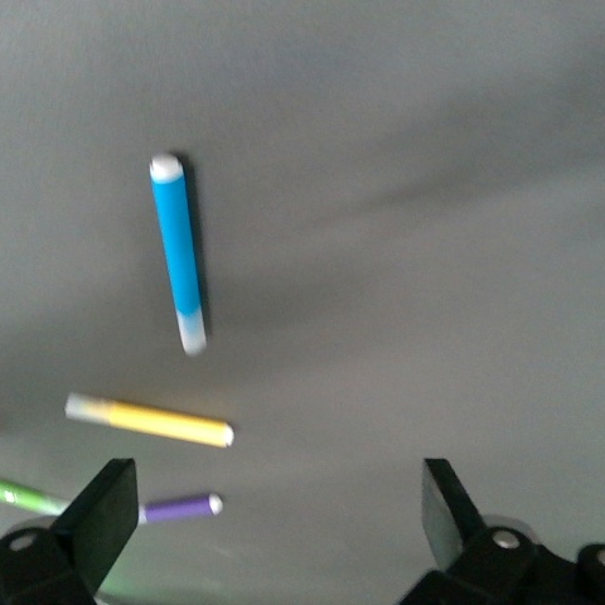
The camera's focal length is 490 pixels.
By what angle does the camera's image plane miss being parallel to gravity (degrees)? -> 45
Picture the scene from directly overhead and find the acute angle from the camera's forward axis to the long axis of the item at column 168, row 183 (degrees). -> 2
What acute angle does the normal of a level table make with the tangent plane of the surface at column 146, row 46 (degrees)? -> 90
